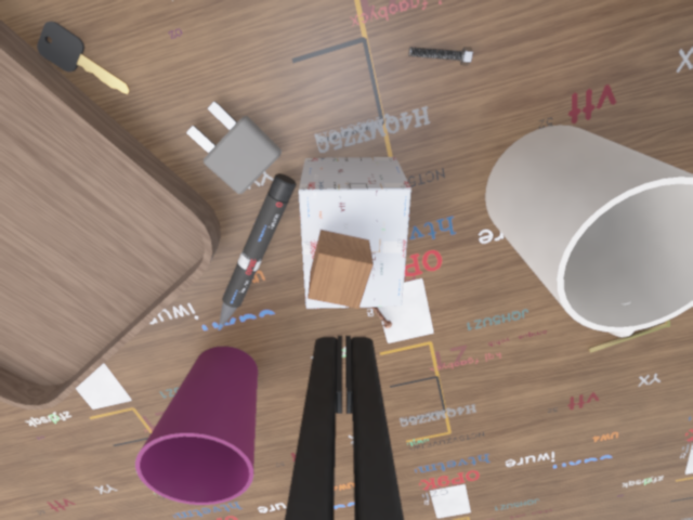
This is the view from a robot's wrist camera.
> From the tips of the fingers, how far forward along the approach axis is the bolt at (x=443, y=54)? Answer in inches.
7.7 in.
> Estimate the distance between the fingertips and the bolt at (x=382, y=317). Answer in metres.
0.247 m.
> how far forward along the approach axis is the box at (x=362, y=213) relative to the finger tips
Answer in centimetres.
13.8 cm.
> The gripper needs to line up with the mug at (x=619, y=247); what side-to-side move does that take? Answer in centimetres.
Right 18.4 cm.
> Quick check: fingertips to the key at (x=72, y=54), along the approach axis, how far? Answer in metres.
0.193 m.
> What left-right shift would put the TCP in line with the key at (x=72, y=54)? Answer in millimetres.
Left 166 mm.
